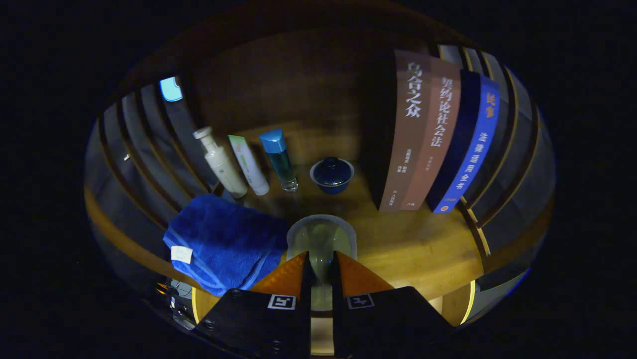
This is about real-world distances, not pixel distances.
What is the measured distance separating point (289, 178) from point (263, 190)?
69mm

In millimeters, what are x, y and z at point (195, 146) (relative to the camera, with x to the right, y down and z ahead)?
(-274, -98, 262)

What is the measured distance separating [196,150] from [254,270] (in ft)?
0.98

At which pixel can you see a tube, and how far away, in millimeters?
[249, 164], 263 millimeters

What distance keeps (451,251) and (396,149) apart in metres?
0.20

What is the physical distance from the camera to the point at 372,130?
1.012 ft

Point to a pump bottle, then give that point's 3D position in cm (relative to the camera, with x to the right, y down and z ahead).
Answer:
[219,162], at (-18.8, -5.0, 25.2)

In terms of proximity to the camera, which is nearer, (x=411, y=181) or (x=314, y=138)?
(x=411, y=181)

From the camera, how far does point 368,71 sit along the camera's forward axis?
21.0 cm

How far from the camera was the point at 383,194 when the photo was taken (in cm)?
22.2

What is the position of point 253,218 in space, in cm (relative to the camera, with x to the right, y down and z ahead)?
(-9.4, 5.0, 20.3)

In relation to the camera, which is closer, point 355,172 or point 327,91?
point 327,91

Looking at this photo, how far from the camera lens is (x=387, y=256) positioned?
0.20m

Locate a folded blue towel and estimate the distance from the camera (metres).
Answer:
(224, 239), 0.176 metres

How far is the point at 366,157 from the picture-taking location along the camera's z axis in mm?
362

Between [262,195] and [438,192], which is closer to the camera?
[438,192]

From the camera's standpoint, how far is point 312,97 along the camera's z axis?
25.9 centimetres

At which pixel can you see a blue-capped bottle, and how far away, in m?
(279,159), 0.255 m

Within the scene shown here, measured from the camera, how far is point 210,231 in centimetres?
18.3

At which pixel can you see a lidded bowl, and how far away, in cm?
(332, 174), 26.3 cm

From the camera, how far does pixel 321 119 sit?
294 millimetres

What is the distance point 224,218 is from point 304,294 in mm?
188

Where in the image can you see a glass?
[321, 239]
